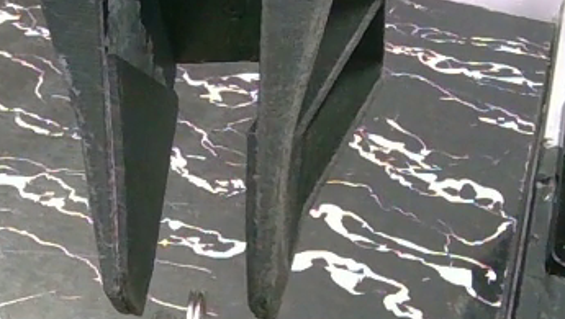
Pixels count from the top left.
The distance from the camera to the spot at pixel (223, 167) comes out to 17.2 inches.
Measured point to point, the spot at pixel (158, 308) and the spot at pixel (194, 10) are 7.6 inches apart.
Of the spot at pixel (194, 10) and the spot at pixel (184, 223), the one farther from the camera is the spot at pixel (184, 223).
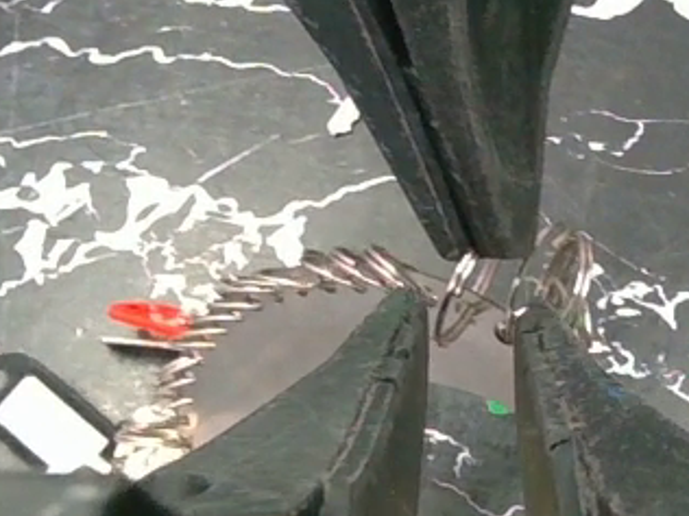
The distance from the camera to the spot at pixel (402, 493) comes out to 4.7 inches.
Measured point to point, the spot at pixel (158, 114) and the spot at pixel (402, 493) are 9.3 inches apart.
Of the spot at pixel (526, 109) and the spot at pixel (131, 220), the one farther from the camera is the spot at pixel (131, 220).
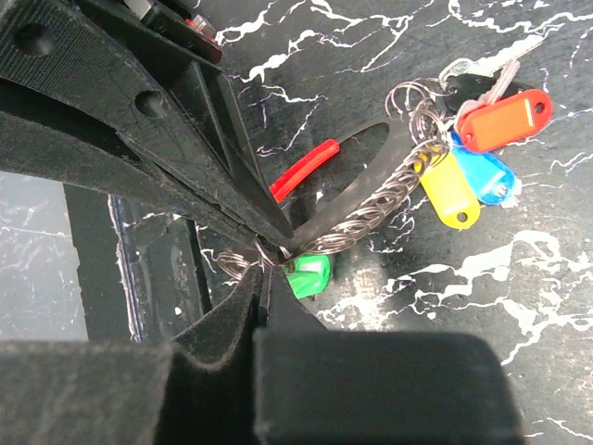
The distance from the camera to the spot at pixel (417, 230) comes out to 9.2 inches.
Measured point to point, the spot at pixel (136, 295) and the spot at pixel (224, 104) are 8.1 inches apart.
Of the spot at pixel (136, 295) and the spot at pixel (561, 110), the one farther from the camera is the spot at pixel (136, 295).
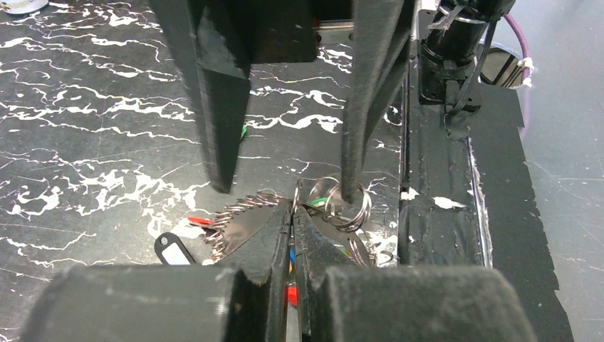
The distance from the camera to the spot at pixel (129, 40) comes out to 16.7 inches.
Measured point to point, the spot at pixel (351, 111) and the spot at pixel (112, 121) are 12.6 inches apart.
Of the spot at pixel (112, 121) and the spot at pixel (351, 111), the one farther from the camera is the spot at pixel (112, 121).
